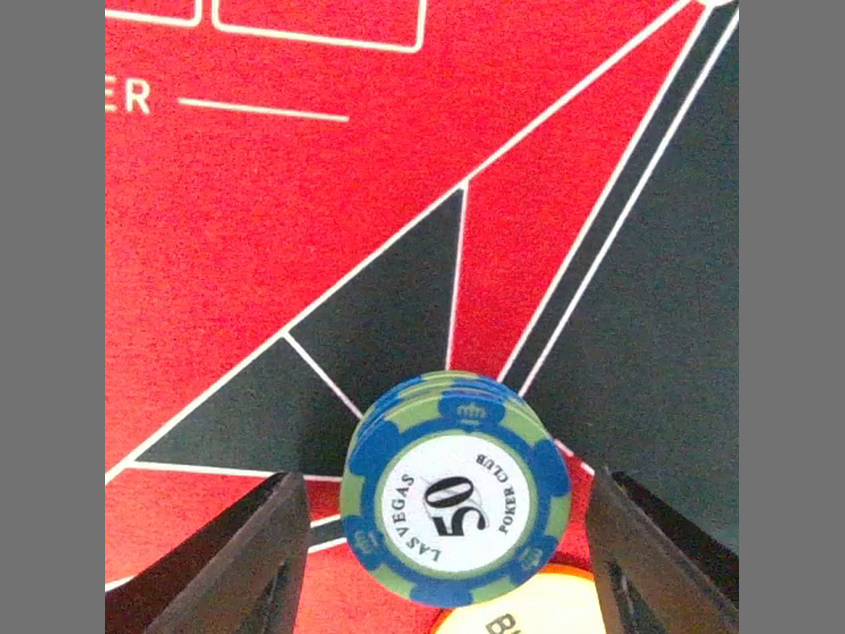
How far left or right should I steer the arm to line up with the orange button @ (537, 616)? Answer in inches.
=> About 0.7 inches right.
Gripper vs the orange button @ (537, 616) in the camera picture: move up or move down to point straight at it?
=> It's down.
